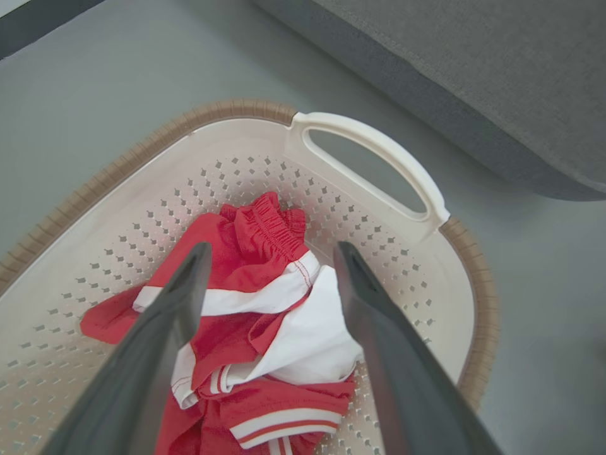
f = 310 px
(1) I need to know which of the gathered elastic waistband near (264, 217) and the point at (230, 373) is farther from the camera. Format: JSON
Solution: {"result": "gathered elastic waistband near (264, 217)"}
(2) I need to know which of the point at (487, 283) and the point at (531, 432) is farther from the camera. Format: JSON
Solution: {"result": "point at (531, 432)"}
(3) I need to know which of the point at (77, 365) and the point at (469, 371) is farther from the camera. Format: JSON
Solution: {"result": "point at (77, 365)"}
